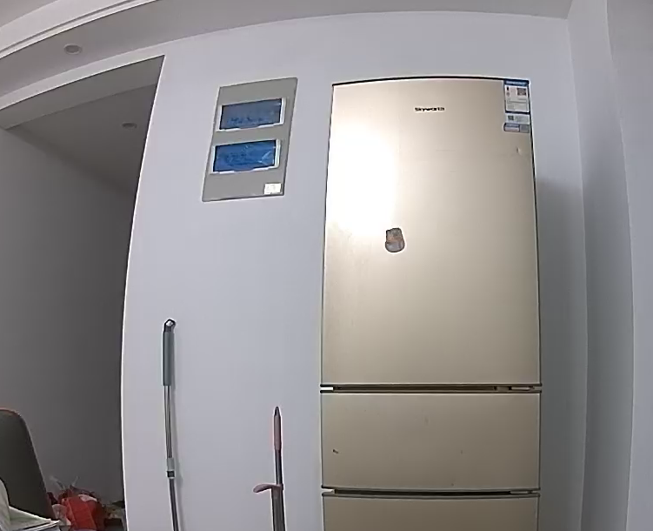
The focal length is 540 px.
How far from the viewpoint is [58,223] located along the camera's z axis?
3.306 meters

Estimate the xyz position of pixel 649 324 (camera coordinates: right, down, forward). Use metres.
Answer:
(0.823, 0.118, 1.189)

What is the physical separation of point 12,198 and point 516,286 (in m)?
2.988

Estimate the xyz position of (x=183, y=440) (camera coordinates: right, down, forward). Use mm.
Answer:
(-542, 607, 1850)

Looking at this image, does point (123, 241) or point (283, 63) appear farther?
point (123, 241)

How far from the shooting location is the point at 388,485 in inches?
46.33

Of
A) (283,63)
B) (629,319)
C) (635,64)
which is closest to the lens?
(629,319)

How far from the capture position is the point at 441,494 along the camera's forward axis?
1142 millimetres

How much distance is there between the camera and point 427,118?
1360 millimetres

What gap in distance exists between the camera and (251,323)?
1.880 metres

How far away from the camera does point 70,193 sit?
3.430 meters

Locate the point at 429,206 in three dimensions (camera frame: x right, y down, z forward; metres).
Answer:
(0.248, -0.148, 1.302)

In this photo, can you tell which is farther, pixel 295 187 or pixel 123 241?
pixel 123 241

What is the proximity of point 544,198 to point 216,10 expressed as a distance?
61.36 inches

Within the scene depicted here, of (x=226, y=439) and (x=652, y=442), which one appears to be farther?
(x=226, y=439)

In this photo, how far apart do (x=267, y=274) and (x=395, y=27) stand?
3.700ft

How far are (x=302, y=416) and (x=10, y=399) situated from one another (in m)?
2.082

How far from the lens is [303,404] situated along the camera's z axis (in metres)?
1.770

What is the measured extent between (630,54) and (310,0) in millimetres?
1258

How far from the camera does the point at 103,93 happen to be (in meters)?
2.619

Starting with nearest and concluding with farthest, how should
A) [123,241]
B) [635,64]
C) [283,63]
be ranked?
1. [635,64]
2. [283,63]
3. [123,241]

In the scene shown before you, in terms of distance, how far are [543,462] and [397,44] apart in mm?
1676

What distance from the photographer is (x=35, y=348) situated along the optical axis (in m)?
2.992
